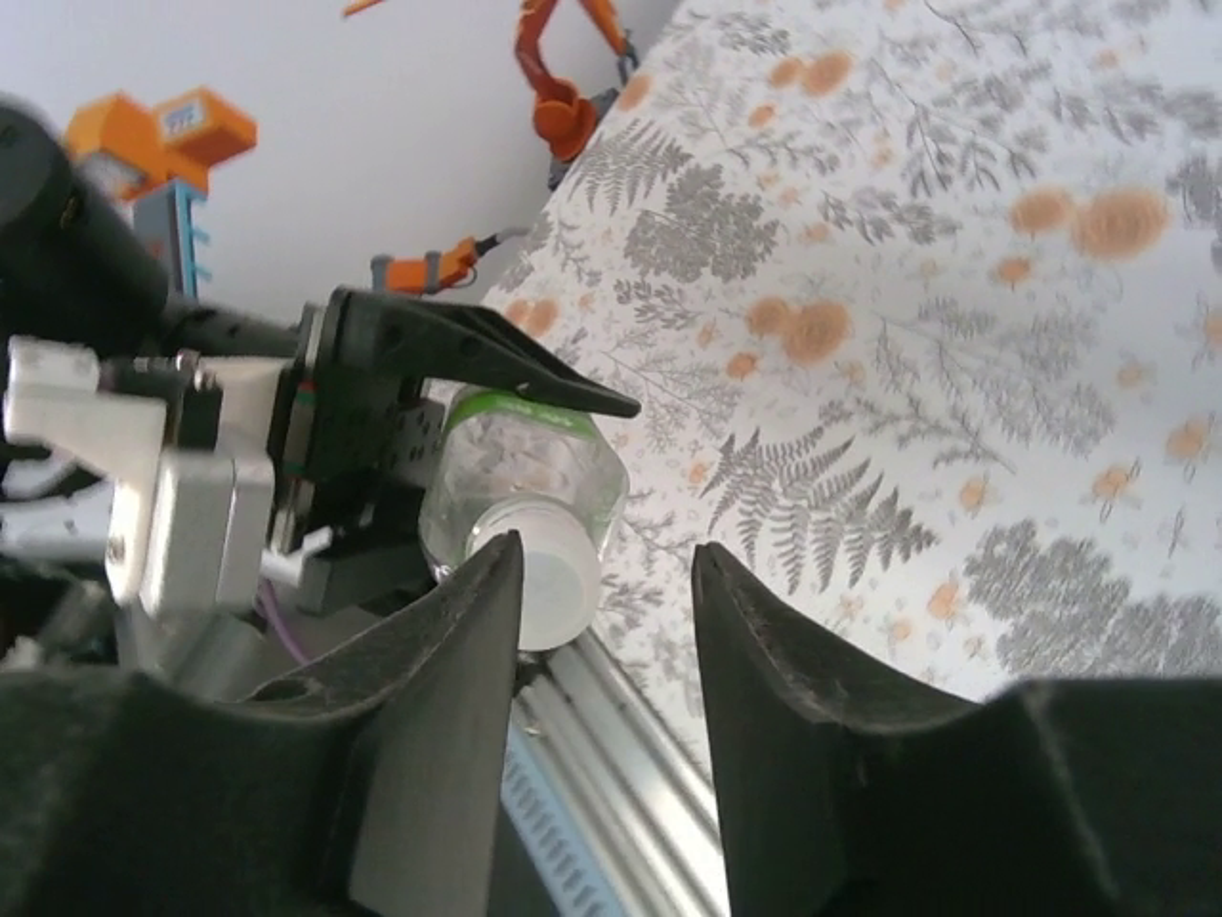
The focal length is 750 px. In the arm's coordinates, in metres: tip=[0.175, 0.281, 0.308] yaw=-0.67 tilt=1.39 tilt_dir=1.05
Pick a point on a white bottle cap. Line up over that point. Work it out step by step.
White bottle cap: pixel (550, 575)
Spot straight below the gripper: (998, 718)
Gap right in the picture ≈ -0.030 m
Gap up in the picture ≈ 0.004 m
Picture right, in the arm's axes = (cos(yaw), sin(yaw)) = (cos(-0.67), sin(-0.67)) = (0.784, -0.621)
Picture up, in the arm's axes = (-sin(yaw), cos(yaw)) = (0.621, 0.784)
Move = gap right · picture right + gap up · picture up = -0.030 · (0.784, -0.621) + 0.004 · (0.621, 0.784) = (-0.021, 0.022) m
Target = tip + move = (0.175, 0.281) + (-0.021, 0.022) = (0.154, 0.303) m
Length of the move = √((-0.021)² + 0.022²) = 0.030 m
Lined up to begin with (within 0.02 m)? 0.030 ≥ 0.02, so no
